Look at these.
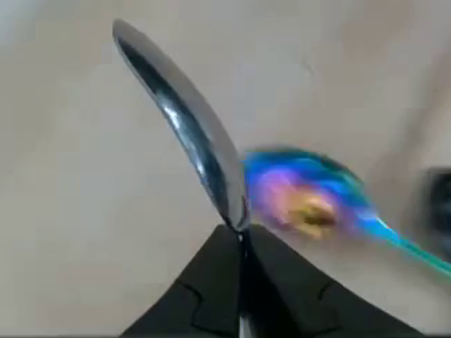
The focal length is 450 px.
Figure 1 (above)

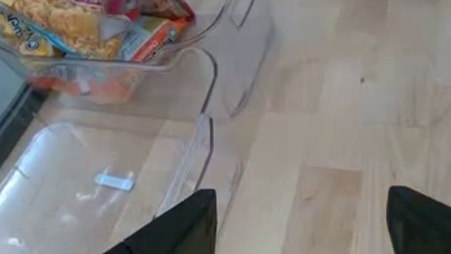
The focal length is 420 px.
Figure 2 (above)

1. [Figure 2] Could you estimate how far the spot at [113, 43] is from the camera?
About 14.8 inches.
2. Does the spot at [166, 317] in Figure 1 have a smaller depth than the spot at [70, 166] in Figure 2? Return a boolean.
True
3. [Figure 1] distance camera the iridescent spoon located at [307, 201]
About 7.5 inches.
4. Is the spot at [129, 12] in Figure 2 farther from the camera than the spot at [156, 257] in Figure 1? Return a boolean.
True
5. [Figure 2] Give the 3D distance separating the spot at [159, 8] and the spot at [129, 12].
About 2.7 inches.
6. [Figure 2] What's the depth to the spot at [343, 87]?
About 14.4 inches.
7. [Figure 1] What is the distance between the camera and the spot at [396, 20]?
About 9.1 inches.
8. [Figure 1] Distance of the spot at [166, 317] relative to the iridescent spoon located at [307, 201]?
About 5.3 inches.
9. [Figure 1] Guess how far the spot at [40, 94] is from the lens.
About 7.9 inches.
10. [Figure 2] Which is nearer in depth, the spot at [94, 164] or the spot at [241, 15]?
The spot at [241, 15].
